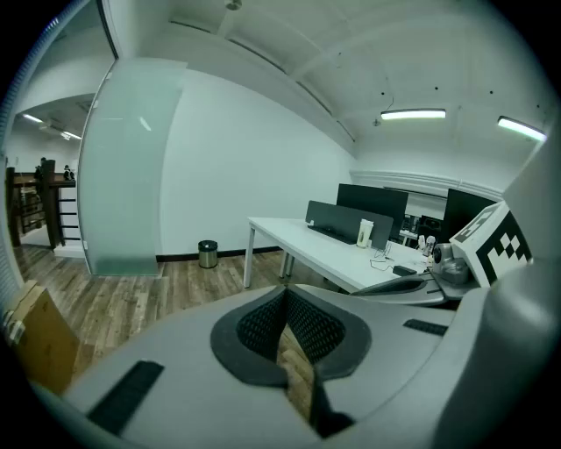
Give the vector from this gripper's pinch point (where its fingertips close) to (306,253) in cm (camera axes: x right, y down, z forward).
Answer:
(10.5, 10.5, 53.0)

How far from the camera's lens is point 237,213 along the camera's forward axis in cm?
180.7

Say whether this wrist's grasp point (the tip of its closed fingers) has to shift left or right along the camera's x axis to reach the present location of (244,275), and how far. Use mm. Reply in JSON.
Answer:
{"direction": "left", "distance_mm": 409}

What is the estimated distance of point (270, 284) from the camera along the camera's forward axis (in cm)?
143.8

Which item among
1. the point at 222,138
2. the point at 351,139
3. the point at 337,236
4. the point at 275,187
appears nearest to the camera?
the point at 337,236

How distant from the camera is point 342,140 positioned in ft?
9.815

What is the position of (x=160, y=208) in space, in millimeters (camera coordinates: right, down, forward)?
(-1415, -148, 1198)

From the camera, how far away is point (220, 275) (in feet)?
4.610

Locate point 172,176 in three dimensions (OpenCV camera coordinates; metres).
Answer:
(-1.267, -0.506, 1.202)

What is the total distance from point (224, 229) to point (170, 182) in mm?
905

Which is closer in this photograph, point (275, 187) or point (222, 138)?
point (222, 138)

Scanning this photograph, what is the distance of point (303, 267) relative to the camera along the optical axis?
194.8 centimetres

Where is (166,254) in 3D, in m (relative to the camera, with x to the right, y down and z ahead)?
(-1.482, 0.429, 1.334)

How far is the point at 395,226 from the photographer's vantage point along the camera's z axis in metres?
0.842

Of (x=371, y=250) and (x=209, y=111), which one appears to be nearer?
(x=371, y=250)

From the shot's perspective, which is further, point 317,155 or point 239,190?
point 317,155

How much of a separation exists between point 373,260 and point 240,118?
6.881 feet

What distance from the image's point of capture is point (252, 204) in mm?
1897

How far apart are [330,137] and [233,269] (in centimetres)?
322.7

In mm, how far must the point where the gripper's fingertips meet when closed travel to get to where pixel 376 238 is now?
972

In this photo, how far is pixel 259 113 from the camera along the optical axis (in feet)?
5.214

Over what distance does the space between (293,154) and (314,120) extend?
1.044 meters

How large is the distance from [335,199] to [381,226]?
2499 mm

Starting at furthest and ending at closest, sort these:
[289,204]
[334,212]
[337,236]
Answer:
[289,204] > [334,212] > [337,236]

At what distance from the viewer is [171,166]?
1.165m

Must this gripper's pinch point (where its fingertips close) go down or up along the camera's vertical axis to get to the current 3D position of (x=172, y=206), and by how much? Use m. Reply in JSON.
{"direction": "up", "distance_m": 0.224}

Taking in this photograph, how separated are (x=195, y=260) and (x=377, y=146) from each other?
15.742 feet
